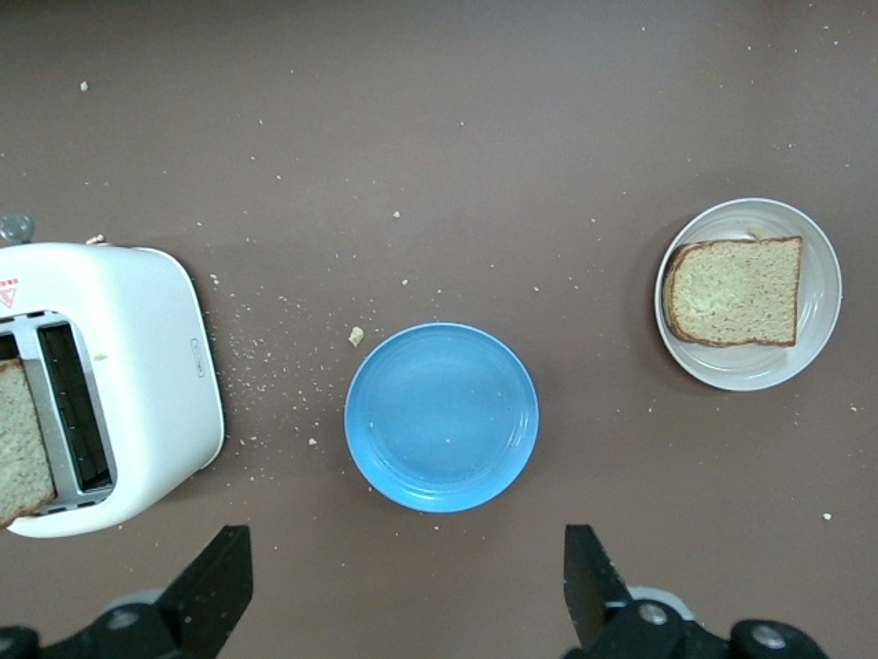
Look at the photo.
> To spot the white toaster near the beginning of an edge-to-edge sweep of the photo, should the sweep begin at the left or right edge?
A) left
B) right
A
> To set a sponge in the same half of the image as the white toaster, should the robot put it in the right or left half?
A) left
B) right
A
